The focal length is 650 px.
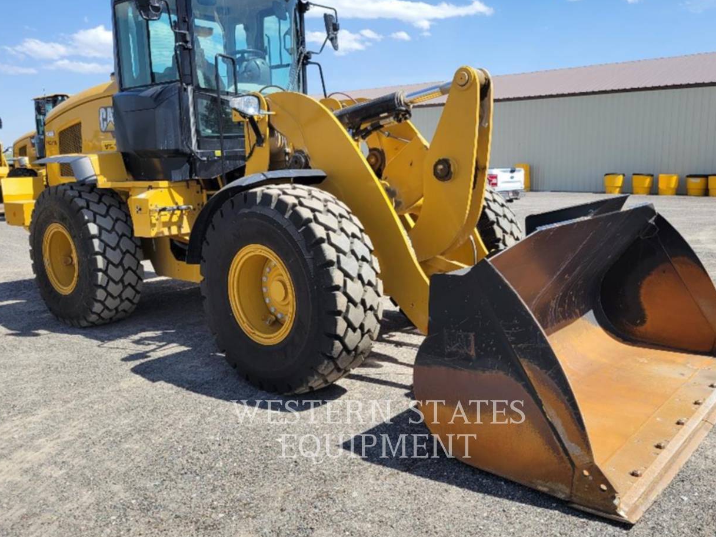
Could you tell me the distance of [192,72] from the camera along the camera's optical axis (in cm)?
521

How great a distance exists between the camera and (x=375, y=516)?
8.88 feet

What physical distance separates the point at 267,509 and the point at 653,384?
2.29 metres

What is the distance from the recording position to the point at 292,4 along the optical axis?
231 inches

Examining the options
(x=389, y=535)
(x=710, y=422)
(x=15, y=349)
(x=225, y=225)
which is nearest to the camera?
(x=389, y=535)

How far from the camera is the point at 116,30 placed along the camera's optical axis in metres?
5.90

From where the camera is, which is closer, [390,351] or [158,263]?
[390,351]

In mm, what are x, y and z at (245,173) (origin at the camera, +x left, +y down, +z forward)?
(847, -715, 4903)

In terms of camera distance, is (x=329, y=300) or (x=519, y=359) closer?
(x=519, y=359)

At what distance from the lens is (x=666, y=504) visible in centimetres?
269

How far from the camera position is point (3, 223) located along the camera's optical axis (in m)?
15.3

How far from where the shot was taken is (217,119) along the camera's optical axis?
538 centimetres

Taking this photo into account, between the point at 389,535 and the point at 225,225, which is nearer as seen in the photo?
the point at 389,535

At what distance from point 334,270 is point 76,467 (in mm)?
1639

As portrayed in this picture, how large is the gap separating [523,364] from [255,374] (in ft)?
6.10

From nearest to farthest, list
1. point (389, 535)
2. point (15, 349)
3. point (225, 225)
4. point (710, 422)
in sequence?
point (389, 535)
point (710, 422)
point (225, 225)
point (15, 349)

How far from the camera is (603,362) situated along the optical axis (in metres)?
4.03

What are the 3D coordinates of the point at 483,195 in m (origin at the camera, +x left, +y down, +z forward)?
(-0.76, -0.44, 3.95)

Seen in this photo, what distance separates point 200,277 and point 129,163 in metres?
1.96

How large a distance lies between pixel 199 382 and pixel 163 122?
232 cm

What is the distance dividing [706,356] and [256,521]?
3.03 meters

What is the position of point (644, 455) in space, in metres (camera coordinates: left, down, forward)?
(-1.28, 0.84, 2.91)

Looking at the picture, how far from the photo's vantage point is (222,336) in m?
4.28
